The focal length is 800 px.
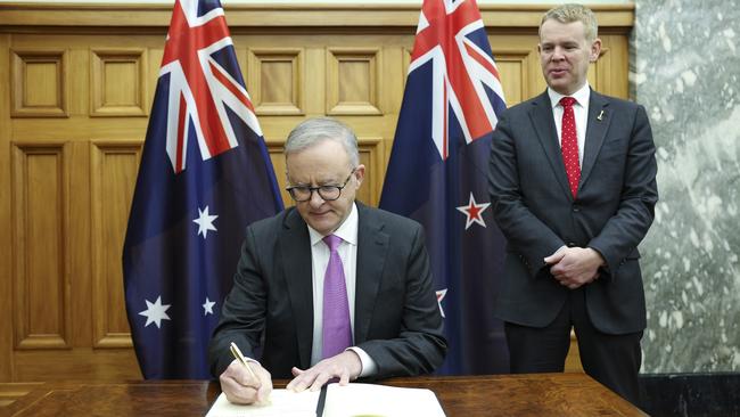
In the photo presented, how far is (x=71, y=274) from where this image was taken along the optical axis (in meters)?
3.65

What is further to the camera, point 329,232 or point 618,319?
point 618,319

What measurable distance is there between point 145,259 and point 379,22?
1.50 m

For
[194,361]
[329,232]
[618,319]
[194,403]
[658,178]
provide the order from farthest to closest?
[658,178]
[194,361]
[618,319]
[329,232]
[194,403]

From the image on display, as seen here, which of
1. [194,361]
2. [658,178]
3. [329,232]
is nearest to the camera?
[329,232]

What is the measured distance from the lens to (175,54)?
3.15 m

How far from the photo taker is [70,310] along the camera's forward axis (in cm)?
366

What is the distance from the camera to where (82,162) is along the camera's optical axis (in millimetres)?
3643

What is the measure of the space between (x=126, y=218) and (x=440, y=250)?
148cm

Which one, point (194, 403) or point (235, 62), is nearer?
point (194, 403)

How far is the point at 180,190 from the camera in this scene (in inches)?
123

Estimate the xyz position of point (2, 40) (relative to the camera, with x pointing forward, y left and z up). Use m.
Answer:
(3.62, 1.66, 0.76)

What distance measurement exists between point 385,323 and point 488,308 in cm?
129

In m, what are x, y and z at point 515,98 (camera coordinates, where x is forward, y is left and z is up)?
(3.78, -0.68, 0.52)

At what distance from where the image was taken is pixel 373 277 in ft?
6.47

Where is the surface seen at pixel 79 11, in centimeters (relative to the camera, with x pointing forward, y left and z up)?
(359, 130, 88)

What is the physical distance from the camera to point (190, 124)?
3.12m

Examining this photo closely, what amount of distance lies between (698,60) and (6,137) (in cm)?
318

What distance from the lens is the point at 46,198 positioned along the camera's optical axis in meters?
3.65

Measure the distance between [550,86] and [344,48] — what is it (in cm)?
130

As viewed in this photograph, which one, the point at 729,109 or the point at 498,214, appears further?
the point at 729,109

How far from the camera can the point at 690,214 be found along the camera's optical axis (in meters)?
3.69

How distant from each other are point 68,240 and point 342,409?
2601 millimetres
